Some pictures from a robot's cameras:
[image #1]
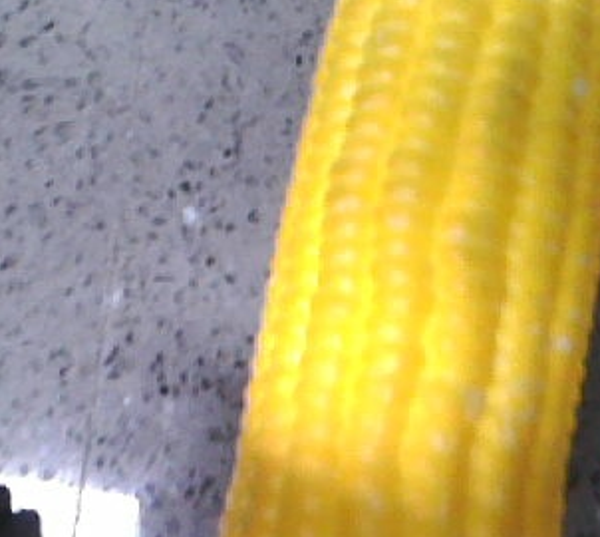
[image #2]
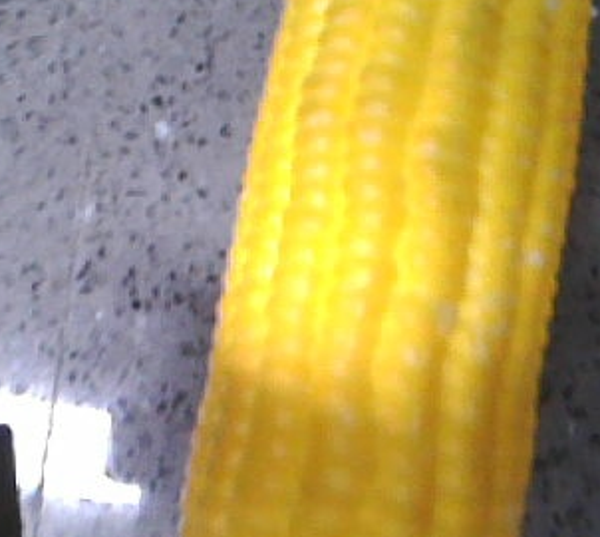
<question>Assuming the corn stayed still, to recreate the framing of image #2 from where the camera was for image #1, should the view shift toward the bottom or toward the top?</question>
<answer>toward the bottom</answer>
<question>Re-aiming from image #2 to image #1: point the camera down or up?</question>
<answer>up</answer>
